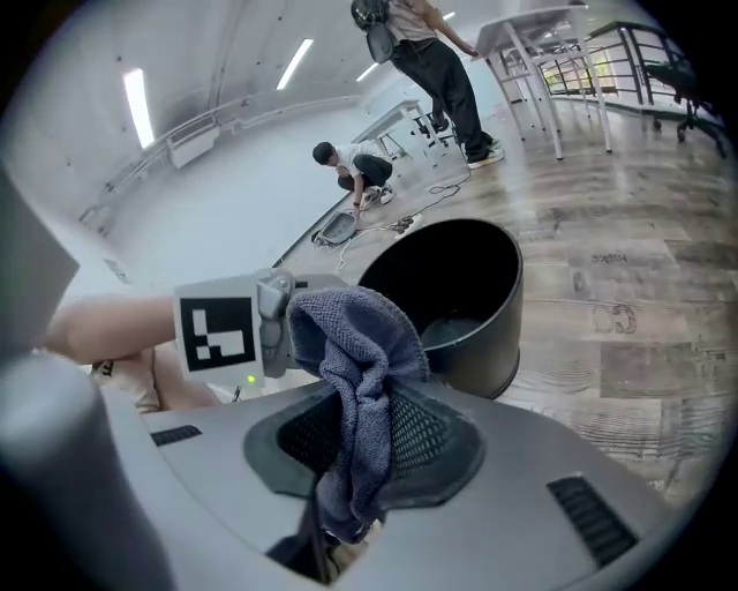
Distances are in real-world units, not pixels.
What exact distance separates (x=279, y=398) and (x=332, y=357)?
3.5 cm

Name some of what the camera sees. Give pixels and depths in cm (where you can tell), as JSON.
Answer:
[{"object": "cloth", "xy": [358, 371], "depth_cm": 9.5}, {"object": "bin", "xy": [503, 336]}]

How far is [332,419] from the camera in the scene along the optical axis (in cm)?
8.7

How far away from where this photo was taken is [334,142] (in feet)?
9.742

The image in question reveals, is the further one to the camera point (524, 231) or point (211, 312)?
point (524, 231)

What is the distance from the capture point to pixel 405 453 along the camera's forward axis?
0.079 meters

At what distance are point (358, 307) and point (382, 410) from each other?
63mm

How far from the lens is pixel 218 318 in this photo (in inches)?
4.29

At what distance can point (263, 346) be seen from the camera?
0.142 m

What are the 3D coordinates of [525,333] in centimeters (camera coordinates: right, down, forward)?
(31.0, 7.8, 26.8)

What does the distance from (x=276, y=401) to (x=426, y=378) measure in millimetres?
89

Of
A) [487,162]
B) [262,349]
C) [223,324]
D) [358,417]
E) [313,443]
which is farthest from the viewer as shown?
[487,162]

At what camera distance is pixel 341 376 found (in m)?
0.093

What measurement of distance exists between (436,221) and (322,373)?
34.27 inches

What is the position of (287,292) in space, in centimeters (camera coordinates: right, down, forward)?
(-7.3, -0.1, 15.2)

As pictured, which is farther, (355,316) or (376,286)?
(376,286)

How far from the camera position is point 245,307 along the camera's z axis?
0.121 meters

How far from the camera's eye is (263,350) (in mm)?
143
